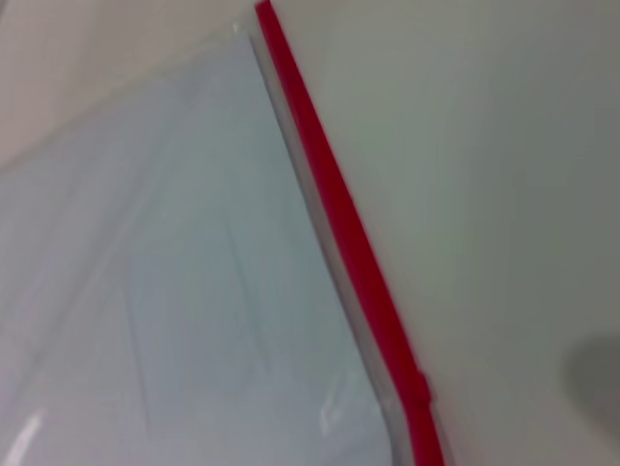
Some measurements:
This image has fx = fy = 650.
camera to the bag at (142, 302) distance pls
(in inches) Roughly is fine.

About 12 inches from the camera.

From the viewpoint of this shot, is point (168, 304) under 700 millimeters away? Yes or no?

yes

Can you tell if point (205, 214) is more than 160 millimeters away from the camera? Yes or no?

yes

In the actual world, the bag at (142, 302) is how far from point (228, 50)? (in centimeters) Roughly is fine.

I get 14 centimeters.

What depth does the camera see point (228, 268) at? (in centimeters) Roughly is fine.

29 centimeters from the camera.

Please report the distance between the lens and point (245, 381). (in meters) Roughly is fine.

I'd estimate 0.27 meters.

